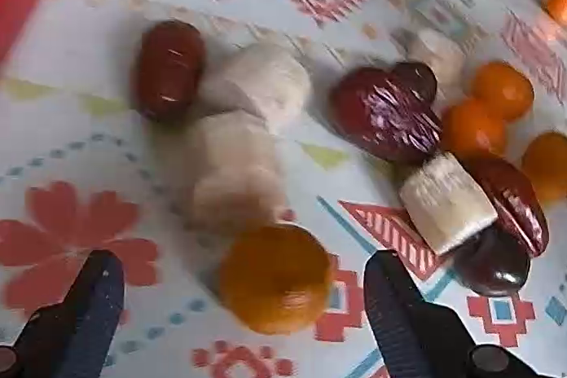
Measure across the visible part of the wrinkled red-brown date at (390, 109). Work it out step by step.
Actual size ≈ 3.2 cm
Opposite edges: (362, 148), (408, 86)
Size in pixels = √((408 − 362)² + (148 − 86)²) = 77 px
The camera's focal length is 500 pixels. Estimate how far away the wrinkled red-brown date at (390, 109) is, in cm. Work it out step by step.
Depth = focal length × actual size / size in pixels = 500 × 3.2 / 77 = 20.8 cm
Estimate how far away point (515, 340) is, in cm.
16.7
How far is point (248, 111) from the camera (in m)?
0.174
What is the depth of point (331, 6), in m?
0.285
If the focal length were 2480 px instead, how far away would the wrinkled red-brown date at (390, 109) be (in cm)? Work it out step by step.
Depth = focal length × actual size / size in pixels = 2480 × 3.2 / 77 = 103.1 cm
